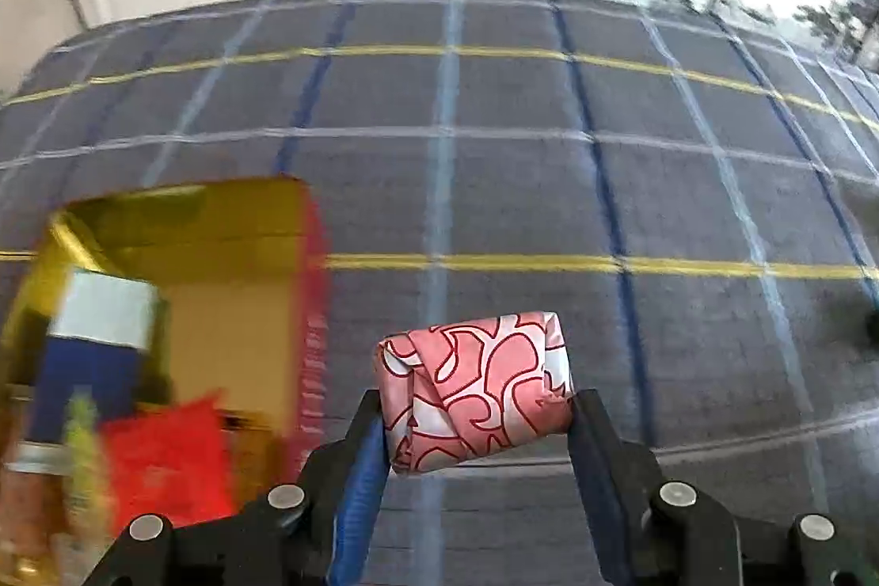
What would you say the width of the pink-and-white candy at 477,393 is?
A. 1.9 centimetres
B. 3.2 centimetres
B
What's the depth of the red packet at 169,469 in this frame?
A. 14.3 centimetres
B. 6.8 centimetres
A
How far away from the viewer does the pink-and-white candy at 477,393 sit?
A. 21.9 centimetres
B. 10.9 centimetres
B
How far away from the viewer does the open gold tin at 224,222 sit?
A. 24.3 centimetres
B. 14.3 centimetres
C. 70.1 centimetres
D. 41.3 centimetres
A
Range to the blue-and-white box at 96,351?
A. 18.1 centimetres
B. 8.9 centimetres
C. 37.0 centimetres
A
